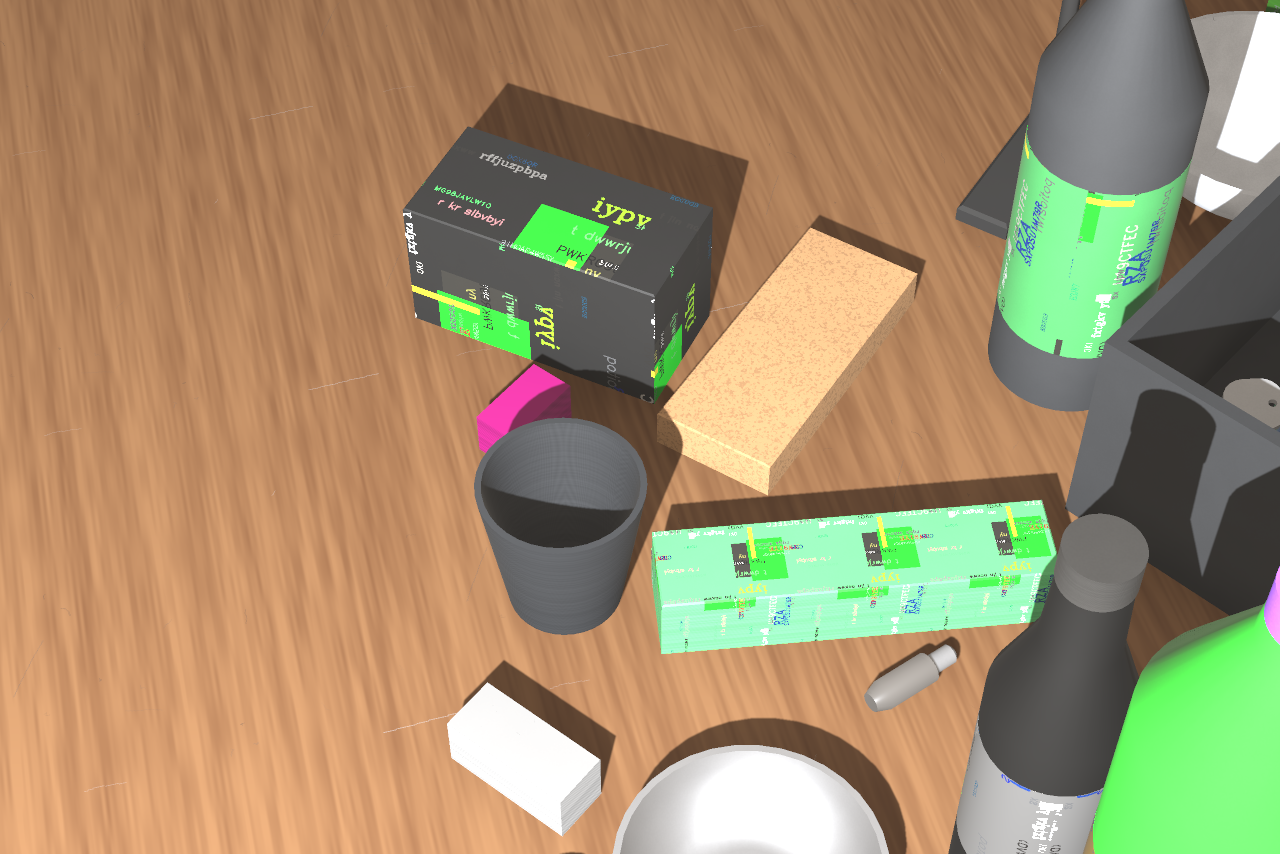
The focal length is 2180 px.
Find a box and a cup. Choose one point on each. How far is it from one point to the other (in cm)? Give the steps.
Box: at (560, 262), depth ~ 104.9 cm
Cup: at (562, 508), depth ~ 102.1 cm
Offset in the image plane ~ 11.7 cm
Depth offset = 104.9 - 102.1 = 2.8 cm
Straight-line distance = sqrt(offset in the image plane**2 + depth offset**2) = sqrt(11.7**2 + 2.8**2) = 12.0 cm
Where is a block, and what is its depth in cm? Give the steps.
Pixel: (524, 405)
Opposite edges: (477, 421), (567, 384)
Size in the image = sqrt((567 - 477)**2 + (421 - 384)**2) = 97 px
Actual size ~ 4.9 cm
Distance = focal length * actual size / size in the image = 2180 * 4.9 / 97 = 110.1 cm
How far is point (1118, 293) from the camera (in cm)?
102.8
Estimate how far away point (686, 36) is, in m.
1.278
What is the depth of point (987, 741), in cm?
82.8
